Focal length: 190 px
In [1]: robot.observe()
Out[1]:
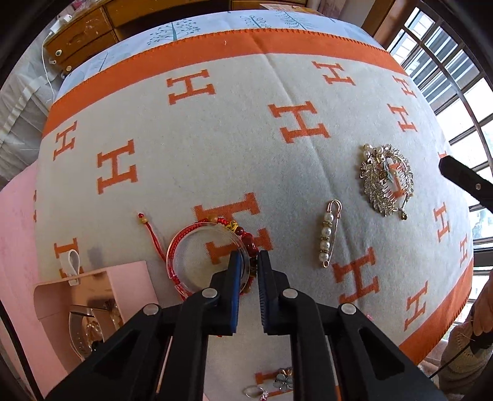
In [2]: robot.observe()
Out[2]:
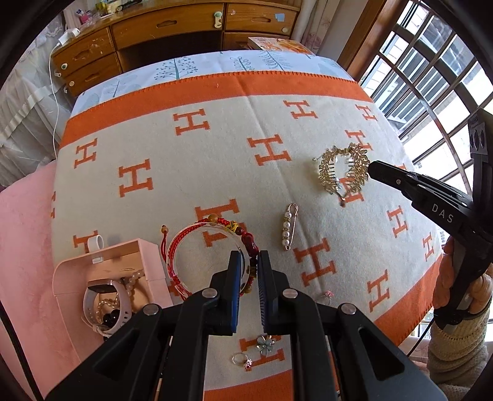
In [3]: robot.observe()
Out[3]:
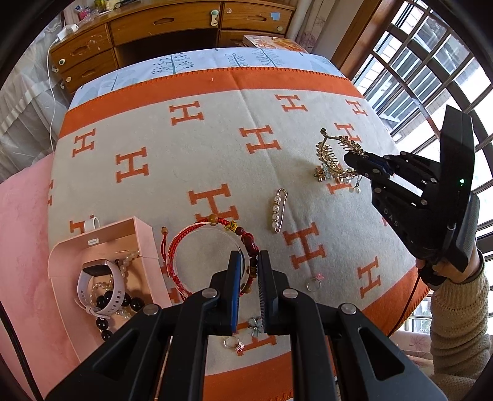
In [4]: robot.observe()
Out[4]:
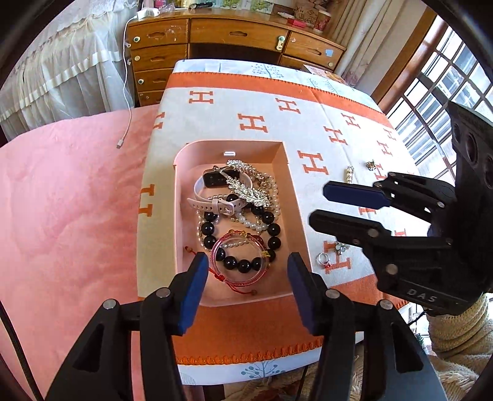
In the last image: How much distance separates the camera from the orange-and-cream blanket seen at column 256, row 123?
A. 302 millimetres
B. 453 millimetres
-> A.
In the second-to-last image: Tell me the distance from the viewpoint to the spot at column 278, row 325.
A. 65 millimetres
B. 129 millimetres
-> A.
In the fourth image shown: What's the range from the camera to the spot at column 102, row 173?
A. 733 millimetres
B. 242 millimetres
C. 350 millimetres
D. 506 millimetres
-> C.
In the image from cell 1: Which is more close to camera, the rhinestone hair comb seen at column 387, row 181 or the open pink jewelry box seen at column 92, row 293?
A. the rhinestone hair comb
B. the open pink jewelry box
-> B.
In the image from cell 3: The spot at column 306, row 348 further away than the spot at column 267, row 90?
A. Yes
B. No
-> B.
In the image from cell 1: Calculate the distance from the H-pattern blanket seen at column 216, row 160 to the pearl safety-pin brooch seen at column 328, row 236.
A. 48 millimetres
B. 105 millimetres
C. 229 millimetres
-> B.
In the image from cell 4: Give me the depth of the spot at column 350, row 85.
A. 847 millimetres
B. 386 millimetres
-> A.
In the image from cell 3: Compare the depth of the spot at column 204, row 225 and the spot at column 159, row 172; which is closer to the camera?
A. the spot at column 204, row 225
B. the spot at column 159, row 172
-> A.
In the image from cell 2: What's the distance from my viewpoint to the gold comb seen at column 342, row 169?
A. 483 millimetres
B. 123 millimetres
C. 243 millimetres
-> C.
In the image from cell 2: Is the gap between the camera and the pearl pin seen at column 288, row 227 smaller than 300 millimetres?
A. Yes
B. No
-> A.
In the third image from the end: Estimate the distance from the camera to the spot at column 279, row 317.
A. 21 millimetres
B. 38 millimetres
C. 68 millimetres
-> C.
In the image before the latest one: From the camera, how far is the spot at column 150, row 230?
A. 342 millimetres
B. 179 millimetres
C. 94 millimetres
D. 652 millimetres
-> B.
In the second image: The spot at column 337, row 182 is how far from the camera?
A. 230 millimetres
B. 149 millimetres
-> A.
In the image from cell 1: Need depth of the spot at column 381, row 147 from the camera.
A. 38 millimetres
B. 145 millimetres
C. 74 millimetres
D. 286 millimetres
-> B.
